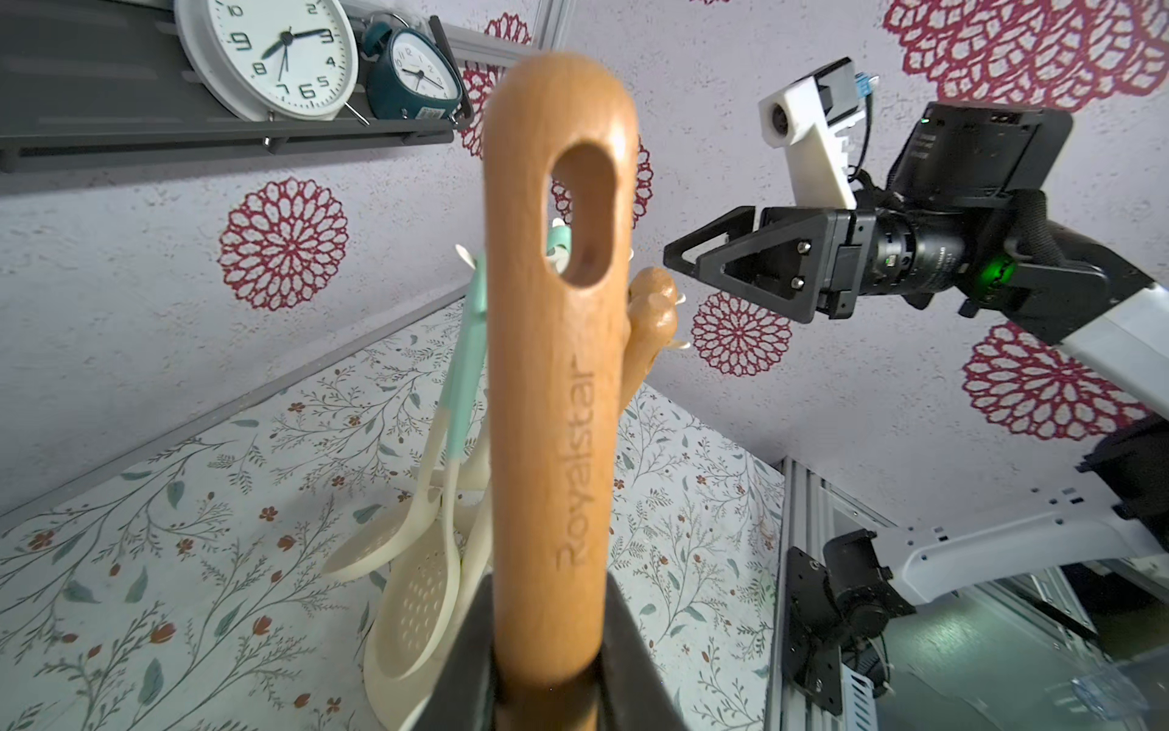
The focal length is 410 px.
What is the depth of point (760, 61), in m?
0.588
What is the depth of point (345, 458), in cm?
51.9
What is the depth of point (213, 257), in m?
0.439
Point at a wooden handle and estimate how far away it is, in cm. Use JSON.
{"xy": [562, 117], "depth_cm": 4.4}
